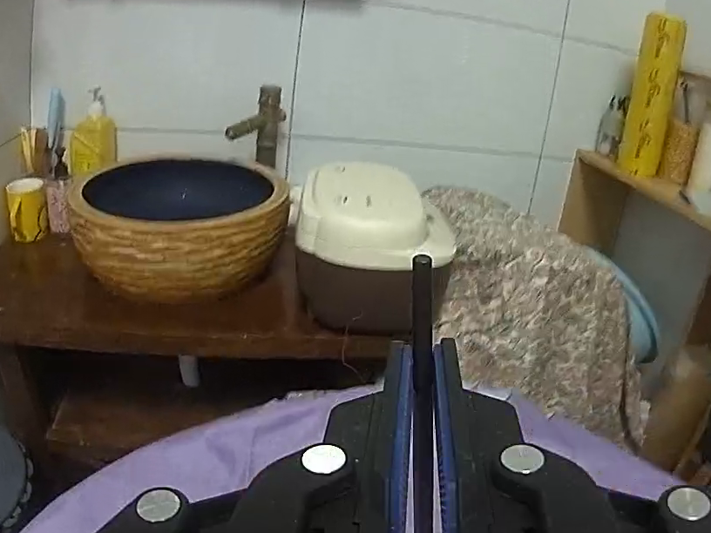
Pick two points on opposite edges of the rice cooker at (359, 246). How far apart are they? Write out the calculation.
True size: about 21.9 cm
Endpoints: (295, 242), (454, 254)
Size in the image = sqrt((454 - 295)^2 + (254 - 242)^2) = 159 px
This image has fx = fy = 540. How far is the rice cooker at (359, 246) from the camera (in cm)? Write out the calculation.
Depth = focal length * true size / size in the image = 540 * 21.9 / 159 = 74.4 cm
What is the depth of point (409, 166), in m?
1.192
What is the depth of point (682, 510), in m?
0.060
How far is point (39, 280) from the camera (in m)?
0.719
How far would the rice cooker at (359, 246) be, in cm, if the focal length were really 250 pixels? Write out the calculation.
Depth = focal length * true size / size in the image = 250 * 21.9 / 159 = 34.4 cm
